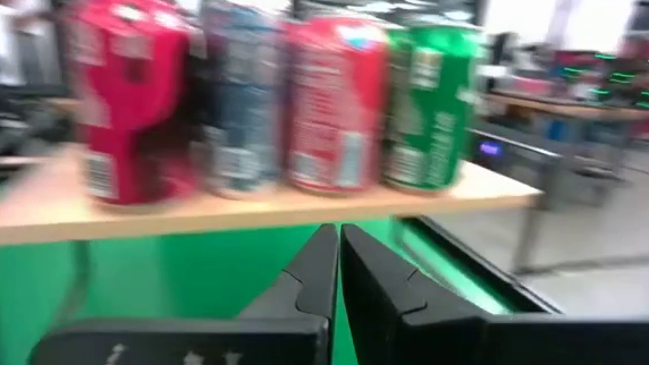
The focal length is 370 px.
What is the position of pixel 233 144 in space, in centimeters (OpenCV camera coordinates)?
(-5.9, -2.5, 23.6)

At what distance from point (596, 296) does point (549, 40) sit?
2.949 m

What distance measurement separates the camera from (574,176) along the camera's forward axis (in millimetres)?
3334

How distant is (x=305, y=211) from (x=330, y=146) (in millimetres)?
47

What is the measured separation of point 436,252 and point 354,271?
1.319 ft

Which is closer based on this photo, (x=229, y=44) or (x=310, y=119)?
(x=229, y=44)

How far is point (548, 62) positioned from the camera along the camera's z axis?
333.6 centimetres

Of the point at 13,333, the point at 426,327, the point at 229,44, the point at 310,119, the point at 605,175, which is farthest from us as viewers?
the point at 605,175

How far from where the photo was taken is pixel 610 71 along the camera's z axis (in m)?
3.161

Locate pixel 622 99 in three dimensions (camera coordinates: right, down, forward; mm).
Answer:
(2587, -724, 3265)

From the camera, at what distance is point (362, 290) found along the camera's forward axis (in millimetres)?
79

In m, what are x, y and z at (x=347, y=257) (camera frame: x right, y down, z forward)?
(0.006, 0.018, 0.089)

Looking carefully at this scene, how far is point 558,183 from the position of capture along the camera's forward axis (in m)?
3.270

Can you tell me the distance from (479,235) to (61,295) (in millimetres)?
2273

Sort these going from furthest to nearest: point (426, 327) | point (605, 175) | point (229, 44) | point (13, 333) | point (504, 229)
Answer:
point (605, 175)
point (504, 229)
point (13, 333)
point (229, 44)
point (426, 327)

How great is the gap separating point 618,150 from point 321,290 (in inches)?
162.93

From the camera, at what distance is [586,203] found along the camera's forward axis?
2914 millimetres

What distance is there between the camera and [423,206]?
0.283 metres

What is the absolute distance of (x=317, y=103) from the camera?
238 mm

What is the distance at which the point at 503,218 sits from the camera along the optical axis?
253.5cm

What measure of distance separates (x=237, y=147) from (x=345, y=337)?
0.186m

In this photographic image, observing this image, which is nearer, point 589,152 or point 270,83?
point 270,83
